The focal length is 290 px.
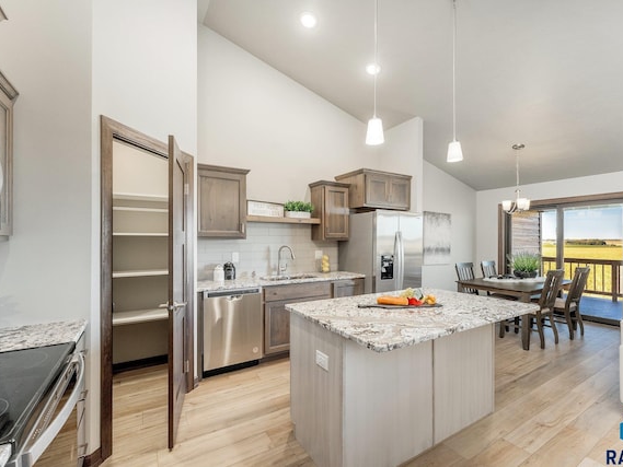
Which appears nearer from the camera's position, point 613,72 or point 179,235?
point 179,235

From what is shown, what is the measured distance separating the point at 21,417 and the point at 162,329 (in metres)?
2.62

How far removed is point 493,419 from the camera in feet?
7.47

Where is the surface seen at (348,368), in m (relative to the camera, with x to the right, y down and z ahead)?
(0.20, 0.72, 1.57)

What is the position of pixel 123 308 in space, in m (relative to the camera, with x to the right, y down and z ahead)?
(-2.02, 0.81, 3.09)

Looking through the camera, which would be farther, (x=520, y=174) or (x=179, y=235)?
(x=520, y=174)

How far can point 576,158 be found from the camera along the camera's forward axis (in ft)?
15.0

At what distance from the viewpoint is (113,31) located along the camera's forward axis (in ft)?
6.49

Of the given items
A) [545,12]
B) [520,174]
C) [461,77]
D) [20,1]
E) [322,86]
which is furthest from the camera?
[520,174]

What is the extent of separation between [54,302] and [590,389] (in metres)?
4.29

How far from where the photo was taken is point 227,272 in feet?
11.6

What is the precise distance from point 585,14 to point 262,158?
347cm

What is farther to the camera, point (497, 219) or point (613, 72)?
point (497, 219)

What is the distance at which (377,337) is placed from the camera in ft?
4.71

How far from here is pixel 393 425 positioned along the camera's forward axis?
1.74 metres

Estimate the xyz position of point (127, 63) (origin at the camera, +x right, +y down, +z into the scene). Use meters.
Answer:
(-1.32, -1.21, 2.07)

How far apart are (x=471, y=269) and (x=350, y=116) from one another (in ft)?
10.7

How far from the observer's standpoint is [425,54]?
3350 millimetres

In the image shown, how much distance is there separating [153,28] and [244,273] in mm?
2650

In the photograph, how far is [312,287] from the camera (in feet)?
11.8

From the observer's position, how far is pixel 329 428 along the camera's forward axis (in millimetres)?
1689

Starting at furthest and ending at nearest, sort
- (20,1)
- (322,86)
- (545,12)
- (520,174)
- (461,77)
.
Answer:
1. (520,174)
2. (322,86)
3. (461,77)
4. (545,12)
5. (20,1)

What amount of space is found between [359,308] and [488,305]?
0.94 metres
